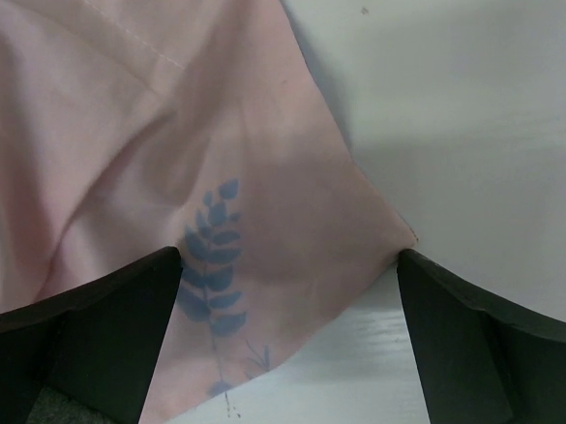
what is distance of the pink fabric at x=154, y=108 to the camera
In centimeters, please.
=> 11.5
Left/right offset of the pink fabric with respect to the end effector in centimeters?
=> 3.9 left
